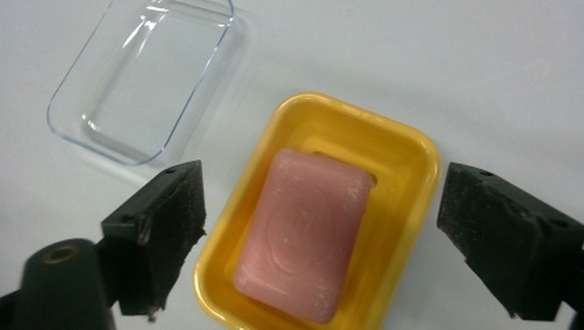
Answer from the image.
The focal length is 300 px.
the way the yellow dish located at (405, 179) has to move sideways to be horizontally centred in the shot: left.
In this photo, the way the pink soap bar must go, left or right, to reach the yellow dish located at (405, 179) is right.
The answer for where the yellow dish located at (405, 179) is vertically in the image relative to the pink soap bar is up.
